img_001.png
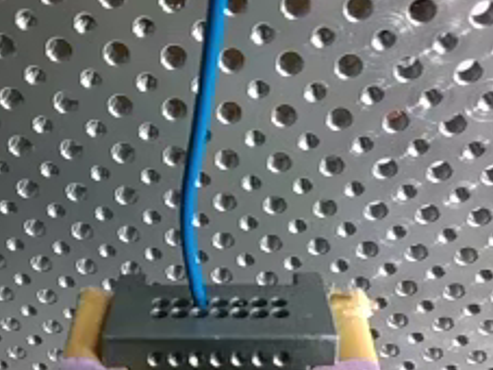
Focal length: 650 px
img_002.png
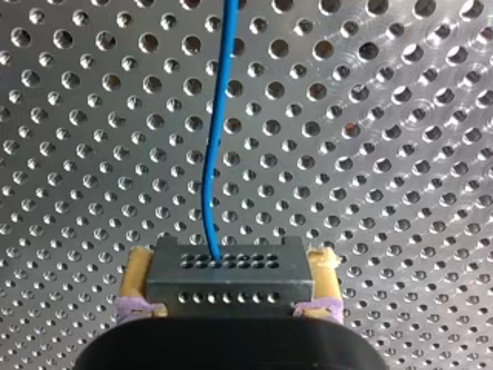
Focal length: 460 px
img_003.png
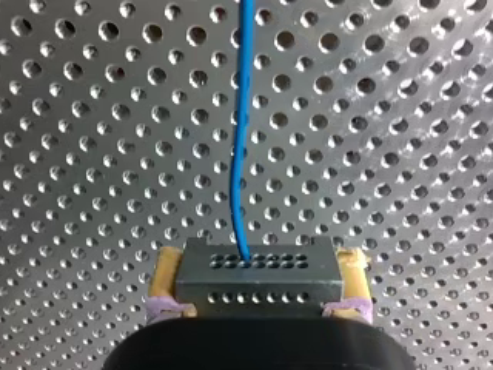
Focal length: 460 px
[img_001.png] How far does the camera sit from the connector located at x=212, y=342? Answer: Roughly 10.6 centimetres.
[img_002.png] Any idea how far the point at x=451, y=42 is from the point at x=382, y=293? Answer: About 16.7 centimetres apart.
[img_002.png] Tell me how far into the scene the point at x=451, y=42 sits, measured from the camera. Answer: The camera is 21.2 centimetres from the point at x=451, y=42.
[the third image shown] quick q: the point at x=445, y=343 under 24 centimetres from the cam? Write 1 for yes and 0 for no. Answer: 0
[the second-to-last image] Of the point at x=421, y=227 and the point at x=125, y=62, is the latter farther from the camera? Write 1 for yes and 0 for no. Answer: 0
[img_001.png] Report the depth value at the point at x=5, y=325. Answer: Roughly 30.4 centimetres from the viewpoint.
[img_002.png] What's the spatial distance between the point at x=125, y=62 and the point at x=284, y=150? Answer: About 9.1 centimetres.
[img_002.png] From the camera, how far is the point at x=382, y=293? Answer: About 31.0 centimetres from the camera.
